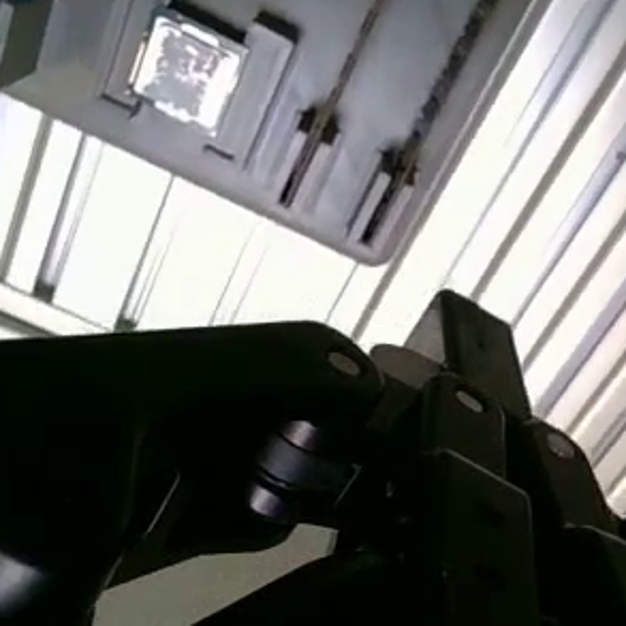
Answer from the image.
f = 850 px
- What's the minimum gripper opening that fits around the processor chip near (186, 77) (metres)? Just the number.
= 0.037
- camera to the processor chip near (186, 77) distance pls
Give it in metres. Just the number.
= 0.321
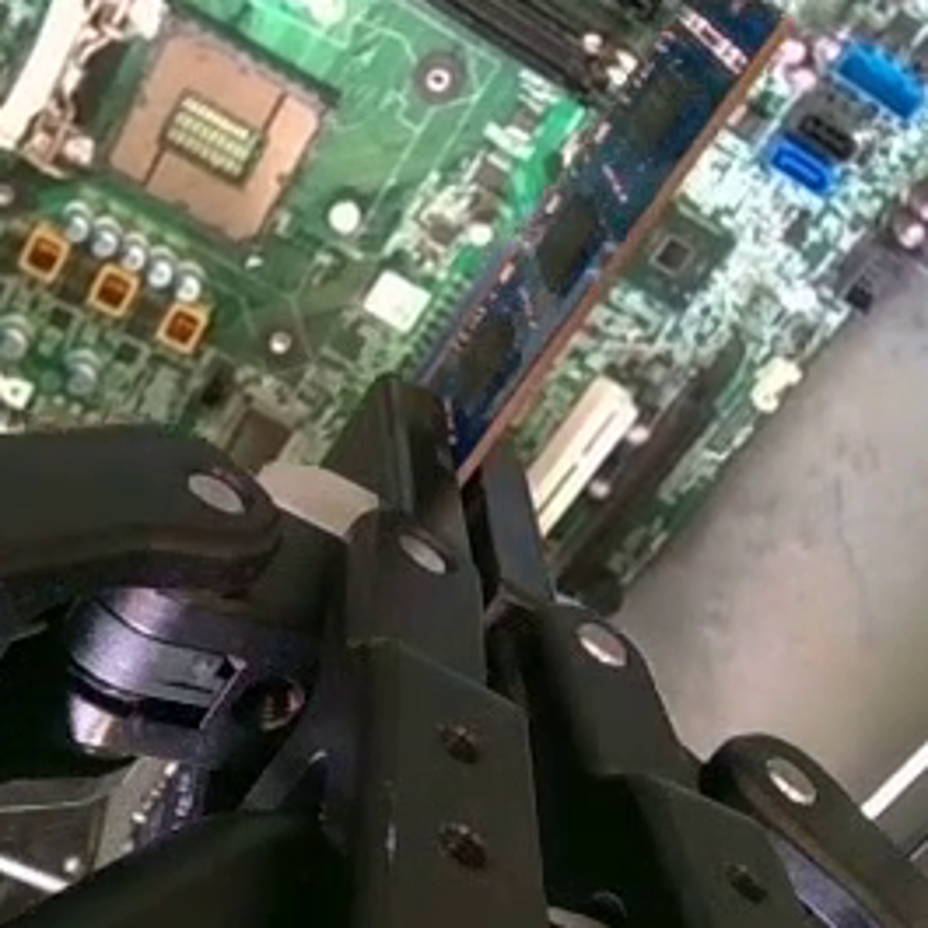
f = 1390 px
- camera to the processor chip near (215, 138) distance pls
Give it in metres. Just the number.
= 0.323
